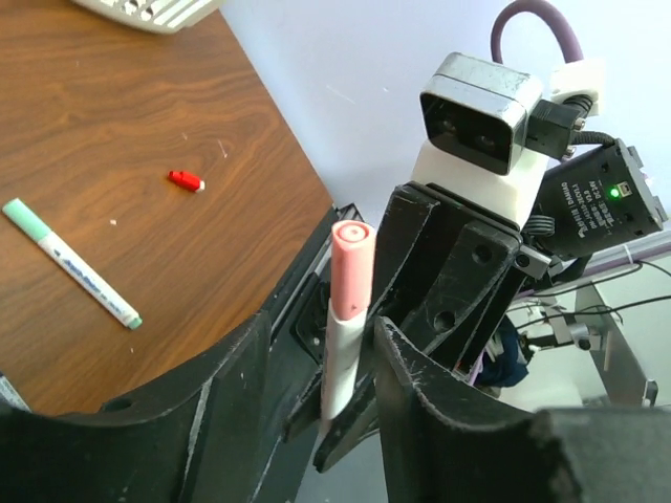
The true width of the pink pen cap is 1.2 cm.
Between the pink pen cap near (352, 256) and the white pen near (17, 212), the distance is 28.2 cm.
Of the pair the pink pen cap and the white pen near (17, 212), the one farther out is the white pen.
